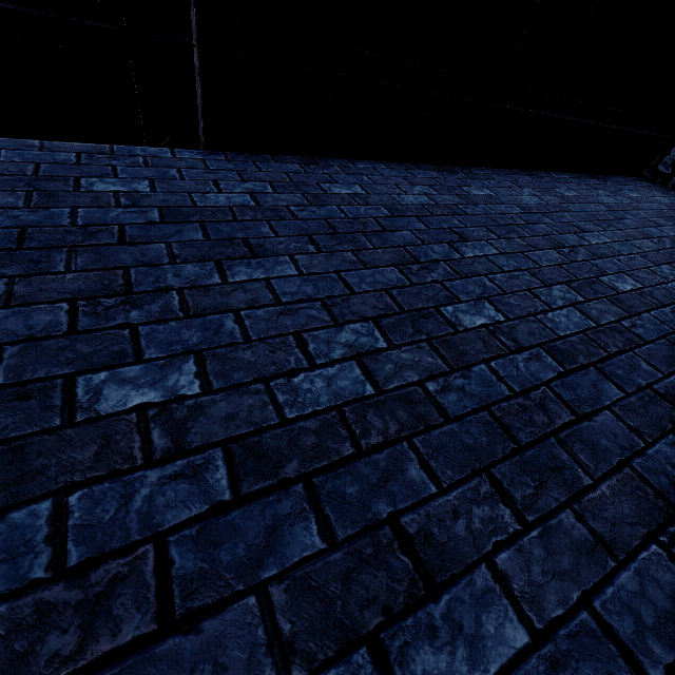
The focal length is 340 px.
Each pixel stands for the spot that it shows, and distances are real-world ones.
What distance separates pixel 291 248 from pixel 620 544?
5.78ft

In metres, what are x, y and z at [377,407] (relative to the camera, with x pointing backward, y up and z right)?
(-1.19, -0.25, 0.14)

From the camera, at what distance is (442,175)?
3402mm

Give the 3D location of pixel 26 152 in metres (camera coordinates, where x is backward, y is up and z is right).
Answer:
(-2.01, 1.10, -1.85)

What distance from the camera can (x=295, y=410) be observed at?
1115mm

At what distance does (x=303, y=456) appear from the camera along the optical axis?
1009 mm

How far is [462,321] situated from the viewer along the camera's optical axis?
5.48 feet

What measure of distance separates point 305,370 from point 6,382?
0.89 metres

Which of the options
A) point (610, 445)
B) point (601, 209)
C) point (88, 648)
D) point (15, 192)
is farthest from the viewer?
point (601, 209)

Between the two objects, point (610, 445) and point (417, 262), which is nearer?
point (610, 445)

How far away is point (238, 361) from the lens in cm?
121

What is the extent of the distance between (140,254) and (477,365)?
5.18ft

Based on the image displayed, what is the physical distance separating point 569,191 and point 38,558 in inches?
204

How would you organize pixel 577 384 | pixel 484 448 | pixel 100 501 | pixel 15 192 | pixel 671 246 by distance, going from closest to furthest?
1. pixel 100 501
2. pixel 484 448
3. pixel 577 384
4. pixel 15 192
5. pixel 671 246

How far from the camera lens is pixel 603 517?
1062mm

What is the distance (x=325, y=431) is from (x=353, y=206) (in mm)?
1824

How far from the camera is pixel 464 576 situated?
866 mm

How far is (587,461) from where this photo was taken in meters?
1.21

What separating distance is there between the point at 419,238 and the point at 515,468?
1562 mm

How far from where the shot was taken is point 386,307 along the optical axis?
63.9 inches

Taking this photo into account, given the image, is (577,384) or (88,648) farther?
(577,384)

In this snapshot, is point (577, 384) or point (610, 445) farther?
point (577, 384)

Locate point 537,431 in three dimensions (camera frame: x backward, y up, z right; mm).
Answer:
(-1258, -352, 745)
